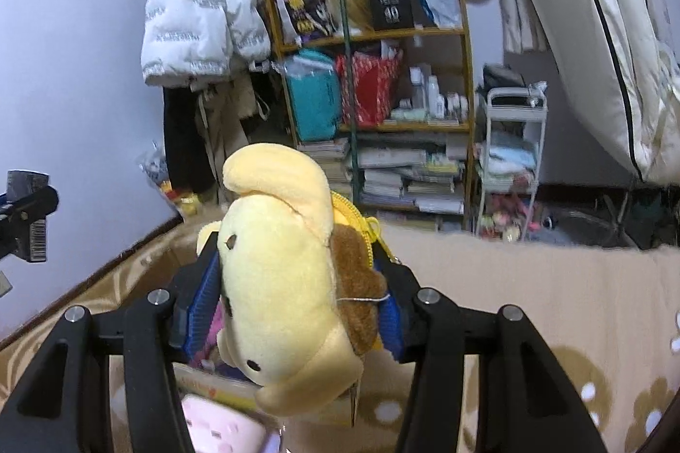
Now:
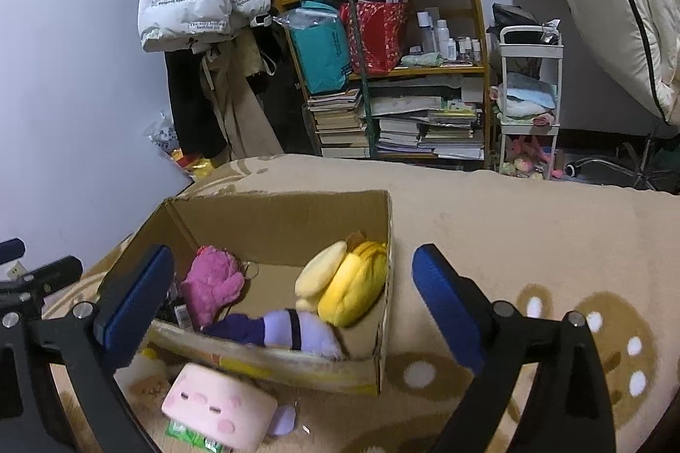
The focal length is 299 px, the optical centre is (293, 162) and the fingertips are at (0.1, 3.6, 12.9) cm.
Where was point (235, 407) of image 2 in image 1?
[233, 433]
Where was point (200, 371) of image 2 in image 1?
[201, 402]
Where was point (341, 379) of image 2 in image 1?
[320, 413]
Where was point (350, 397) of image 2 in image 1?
[328, 427]
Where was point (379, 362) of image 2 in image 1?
[354, 399]
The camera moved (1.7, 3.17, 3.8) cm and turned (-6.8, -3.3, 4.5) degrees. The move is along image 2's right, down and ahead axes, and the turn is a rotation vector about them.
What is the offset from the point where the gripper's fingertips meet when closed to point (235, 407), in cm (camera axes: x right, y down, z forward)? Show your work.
Match in image 1: (233, 433)
Lens distortion: large, but it has little effect on this depth
With the camera's turn undone = (233, 433) rotated by (6.8, 3.3, -4.5) degrees = (273, 375)
Shift in x = 273 - 235 = 38 px
Pixels from centre = 273 - 293 = -20 px
Depth = (focal length * move right - pixels from centre * move ahead) / shift = (299 * 1.7 - (-20) * 3.8) / 38 = (508.3 - (-76)) / 38 = 584.3 / 38 = 15.4 cm
Right of the camera ≈ -4.0 cm
Down from the camera ≈ 17.2 cm
From the fingertips = (right, down, depth) - fingertips = (-4.0, 17.2, 15.4) - (0.1, 3.6, 12.9) = (-4.1, 13.6, 2.5) cm
Is that point where the fingertips would close? no
